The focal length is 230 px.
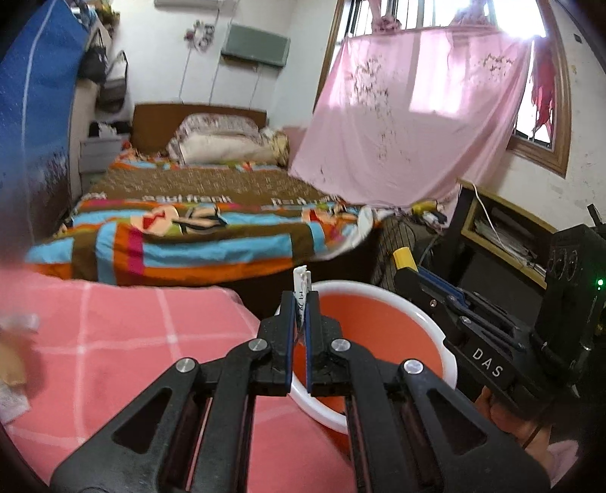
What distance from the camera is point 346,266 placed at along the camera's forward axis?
0.773 m

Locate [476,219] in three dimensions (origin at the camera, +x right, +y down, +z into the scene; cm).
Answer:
(52.7, -6.5, 54.1)

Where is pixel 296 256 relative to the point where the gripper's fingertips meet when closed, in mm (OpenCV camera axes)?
(-7, 6, 519)

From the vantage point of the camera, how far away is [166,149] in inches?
70.19

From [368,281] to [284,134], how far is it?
1709mm

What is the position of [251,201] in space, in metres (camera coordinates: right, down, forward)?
(-0.208, -0.176, 1.006)

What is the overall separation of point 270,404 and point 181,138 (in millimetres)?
1976

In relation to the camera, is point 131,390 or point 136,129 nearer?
point 131,390

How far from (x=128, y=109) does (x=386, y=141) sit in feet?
7.675

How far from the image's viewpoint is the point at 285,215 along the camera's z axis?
87.7 centimetres

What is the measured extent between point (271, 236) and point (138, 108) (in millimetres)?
2149

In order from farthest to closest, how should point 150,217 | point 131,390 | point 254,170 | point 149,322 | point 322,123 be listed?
point 254,170, point 322,123, point 150,217, point 149,322, point 131,390

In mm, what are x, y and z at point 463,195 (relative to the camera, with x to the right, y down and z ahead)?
(480, -134, 545)

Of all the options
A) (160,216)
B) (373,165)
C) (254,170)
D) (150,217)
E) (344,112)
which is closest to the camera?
(150,217)

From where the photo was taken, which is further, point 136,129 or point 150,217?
point 136,129

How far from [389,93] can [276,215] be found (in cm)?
99.3

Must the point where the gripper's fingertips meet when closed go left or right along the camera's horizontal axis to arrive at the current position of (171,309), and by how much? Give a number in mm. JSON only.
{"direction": "left", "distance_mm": 146}

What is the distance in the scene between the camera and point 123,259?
413 mm

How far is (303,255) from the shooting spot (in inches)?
26.06

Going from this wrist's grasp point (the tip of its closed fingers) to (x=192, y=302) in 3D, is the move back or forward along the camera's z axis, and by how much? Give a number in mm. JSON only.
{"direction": "forward", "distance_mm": 133}

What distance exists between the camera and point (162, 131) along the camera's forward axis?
1.774m

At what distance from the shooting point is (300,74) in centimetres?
181.5

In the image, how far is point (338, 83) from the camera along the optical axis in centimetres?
139.1

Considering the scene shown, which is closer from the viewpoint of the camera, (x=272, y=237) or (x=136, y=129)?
(x=272, y=237)

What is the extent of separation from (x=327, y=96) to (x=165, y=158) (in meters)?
1.389

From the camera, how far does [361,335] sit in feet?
1.340

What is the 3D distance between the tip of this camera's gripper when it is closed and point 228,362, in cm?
6.9
